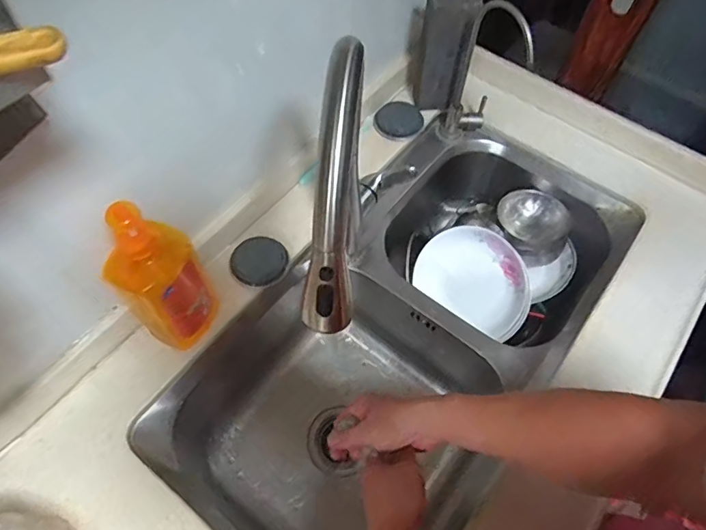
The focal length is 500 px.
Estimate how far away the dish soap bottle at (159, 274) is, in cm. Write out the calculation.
Endpoints: (106, 209), (209, 329)
Physical span ≈ 18.2 cm
Apparent span = √((209 − 106)² + (329 − 209)²) = 158 px
Distance = focal length × physical span ÷ apparent span = 500 × 18.2 ÷ 158 = 57.6 cm
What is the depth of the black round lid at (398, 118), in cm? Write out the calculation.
Endpoints: (373, 120), (423, 120)
Physical span ≈ 9.1 cm
Apparent span = 423 − 373 = 50 px
Distance = focal length × physical span ÷ apparent span = 500 × 9.1 ÷ 50 = 91.0 cm
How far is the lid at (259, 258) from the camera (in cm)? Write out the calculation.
Endpoints: (229, 261), (289, 261)
Physical span ≈ 8.9 cm
Apparent span = 289 − 229 = 60 px
Distance = focal length × physical span ÷ apparent span = 500 × 8.9 ÷ 60 = 74.2 cm
